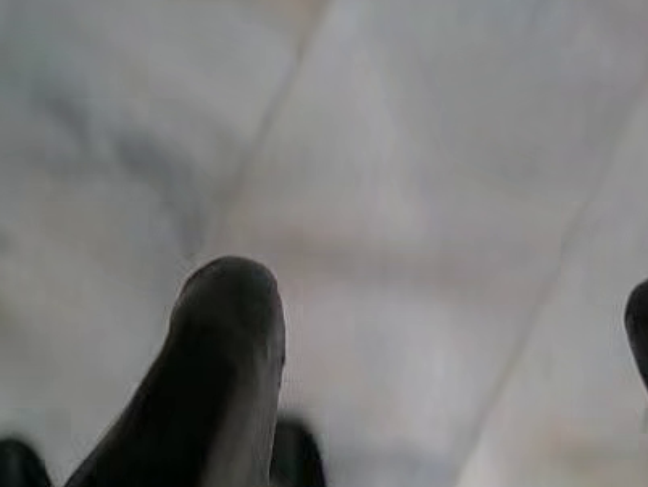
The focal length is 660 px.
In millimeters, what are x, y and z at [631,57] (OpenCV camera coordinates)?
(294, -178, 611)

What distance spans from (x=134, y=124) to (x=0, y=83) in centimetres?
13.4

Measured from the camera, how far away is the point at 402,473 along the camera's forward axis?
0.608 metres

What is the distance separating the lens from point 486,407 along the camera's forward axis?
0.609 meters

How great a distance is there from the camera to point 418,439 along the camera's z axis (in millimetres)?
609

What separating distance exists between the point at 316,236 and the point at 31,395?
1.026 feet

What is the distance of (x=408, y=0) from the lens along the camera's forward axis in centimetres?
62.2

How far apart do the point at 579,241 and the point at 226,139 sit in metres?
0.350

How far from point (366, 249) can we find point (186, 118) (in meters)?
0.211

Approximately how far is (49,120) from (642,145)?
0.565m

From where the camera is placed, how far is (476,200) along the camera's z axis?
2.005 feet

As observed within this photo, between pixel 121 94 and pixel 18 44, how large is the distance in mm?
111

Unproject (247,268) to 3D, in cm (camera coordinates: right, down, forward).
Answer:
(-1.2, 0.4, 10.2)

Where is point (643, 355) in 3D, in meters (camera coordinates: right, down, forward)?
(0.049, 0.017, 0.096)

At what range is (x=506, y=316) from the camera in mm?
608

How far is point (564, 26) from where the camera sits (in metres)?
0.615

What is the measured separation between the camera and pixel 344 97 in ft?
2.035

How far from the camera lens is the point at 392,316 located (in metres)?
0.612
